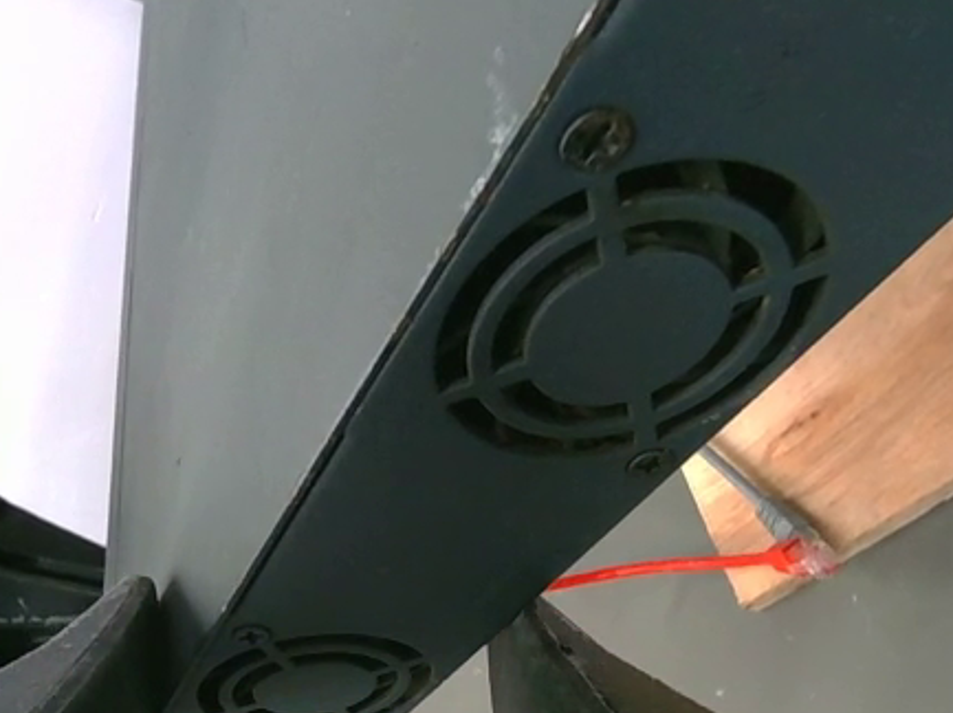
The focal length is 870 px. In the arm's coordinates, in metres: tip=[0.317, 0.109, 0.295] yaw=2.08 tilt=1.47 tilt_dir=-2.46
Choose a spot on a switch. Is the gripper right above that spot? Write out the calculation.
Switch: at (531, 381)
Going straight down, the gripper lands at: (332, 593)
Error right in the image: about 0.071 m
Error up in the image: about -0.005 m (measured parallel to the ground, though from here the point appears above the landing spot)
Image right, in the arm's axes = (cos(yaw), sin(yaw)) = (cos(2.08), sin(2.08)) = (-0.487, 0.873)
Image up, in the arm's axes = (-sin(yaw), cos(yaw)) = (-0.873, -0.487)
Move = error right * image right + error up * image up = 0.071 * (-0.487, 0.873) + (-0.005) * (-0.873, -0.487) = (-0.030, 0.064) m
Target = tip + move = (0.317, 0.109) + (-0.030, 0.064) = (0.287, 0.173) m
Length of the move = sqrt((-0.030)^2 + 0.064^2) = 0.071 m
Lined up (within 0.02 m)? 0.071 >= 0.02, so no
